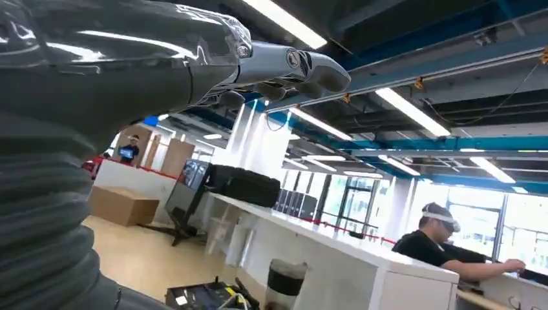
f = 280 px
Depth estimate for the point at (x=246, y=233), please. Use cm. Roughly 109.9 centimeters from the viewpoint.
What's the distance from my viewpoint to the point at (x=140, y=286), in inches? Around 26.4 inches.
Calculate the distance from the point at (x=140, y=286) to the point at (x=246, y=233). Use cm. I get 47.7 centimeters.
